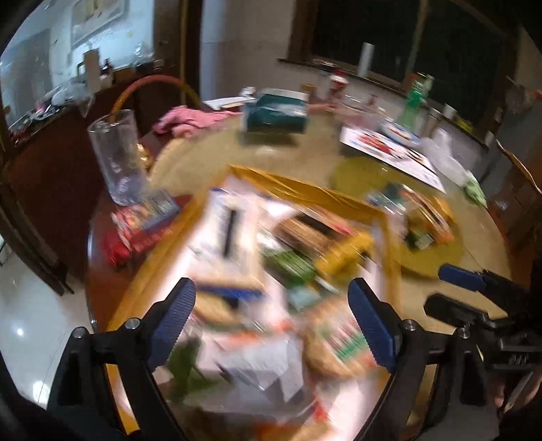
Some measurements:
Prompt: Point (215,117) nearer to the lens than point (264,105)? Write 1 for yes and 0 for no.
Response: 0

Prompt: Does the camera see point (308,369) from a shorter distance than point (256,240)? Write 1 for yes and 0 for no.
Response: 1

Prompt: I'd like the distance from the camera to point (230,104). No need to be exact.
Response: 61cm

Prompt: i need the depth for point (279,215)
No need to be exact.
Response: 27cm

Prompt: does the camera sit more than 19cm from point (450,259)
Write 1 for yes and 0 for no.
Response: 1

